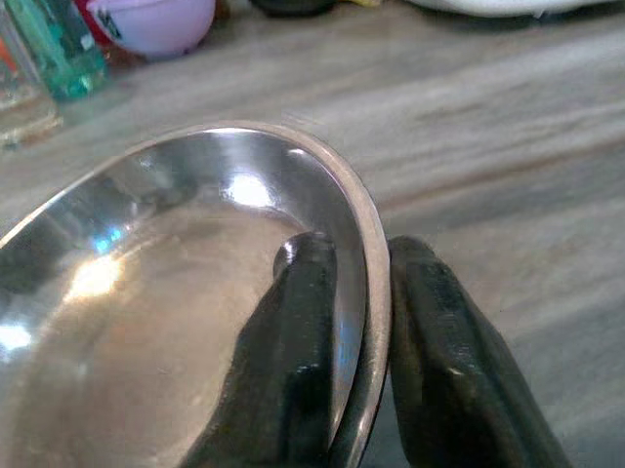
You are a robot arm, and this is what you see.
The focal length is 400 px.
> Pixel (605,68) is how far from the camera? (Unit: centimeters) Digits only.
25.3
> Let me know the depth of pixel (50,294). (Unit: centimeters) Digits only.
16.4
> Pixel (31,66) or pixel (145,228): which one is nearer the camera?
pixel (145,228)
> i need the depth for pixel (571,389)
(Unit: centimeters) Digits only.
11.1
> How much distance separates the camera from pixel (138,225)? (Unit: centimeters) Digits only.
17.7
